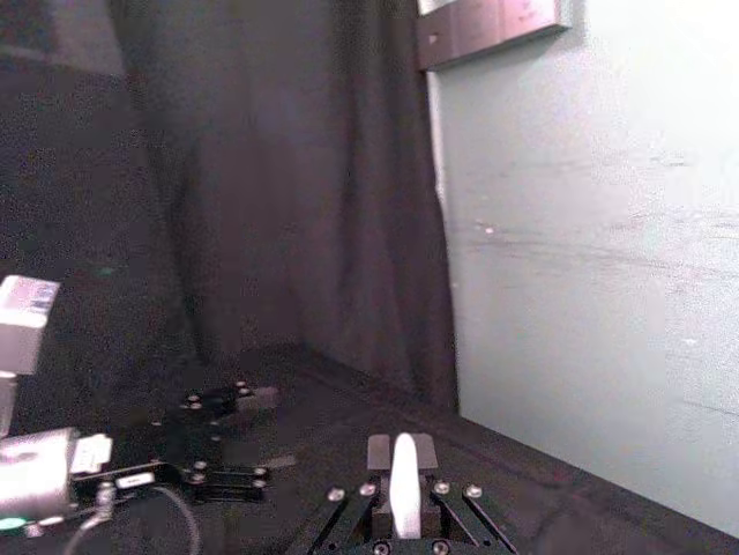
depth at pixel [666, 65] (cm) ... 57
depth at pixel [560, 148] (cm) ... 70
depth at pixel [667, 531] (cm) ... 36
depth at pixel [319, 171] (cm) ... 83
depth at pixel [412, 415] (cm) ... 58
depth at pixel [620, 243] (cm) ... 66
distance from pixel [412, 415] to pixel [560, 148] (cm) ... 46
